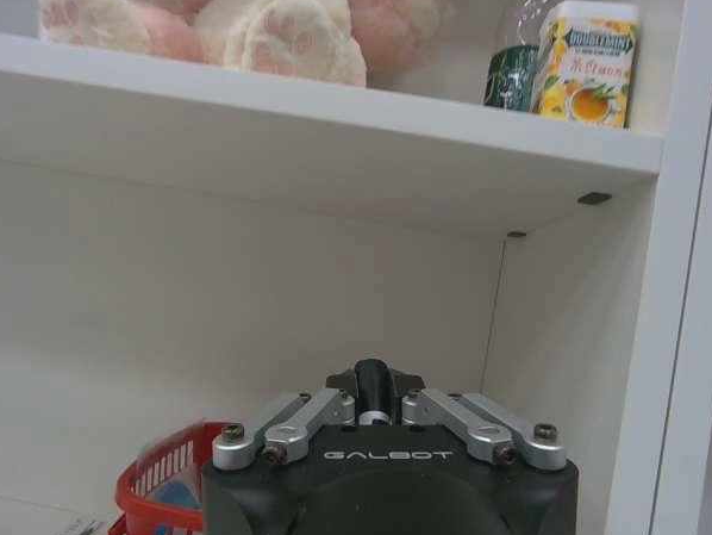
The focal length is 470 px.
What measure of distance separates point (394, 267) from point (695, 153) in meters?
0.266

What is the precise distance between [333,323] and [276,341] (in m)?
0.057

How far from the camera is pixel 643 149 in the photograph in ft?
0.675

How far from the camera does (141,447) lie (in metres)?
0.434

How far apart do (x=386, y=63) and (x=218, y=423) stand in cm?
33.2

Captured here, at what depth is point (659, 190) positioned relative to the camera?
0.671 feet

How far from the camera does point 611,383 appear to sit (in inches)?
8.33

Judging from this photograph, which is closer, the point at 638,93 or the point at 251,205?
the point at 638,93

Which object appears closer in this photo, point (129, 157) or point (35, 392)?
point (129, 157)

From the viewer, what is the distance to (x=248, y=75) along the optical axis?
0.213 m

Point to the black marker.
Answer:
[374, 381]

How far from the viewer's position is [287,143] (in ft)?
0.834

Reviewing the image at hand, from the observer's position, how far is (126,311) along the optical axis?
1.461 ft

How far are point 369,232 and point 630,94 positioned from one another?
246 millimetres

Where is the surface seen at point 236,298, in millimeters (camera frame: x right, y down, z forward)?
(-114, 30, 443)

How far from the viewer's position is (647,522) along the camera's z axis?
0.194 meters

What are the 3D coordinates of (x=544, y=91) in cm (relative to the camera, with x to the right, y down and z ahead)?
(9.9, -9.3, 24.8)

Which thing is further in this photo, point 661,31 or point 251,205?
point 251,205
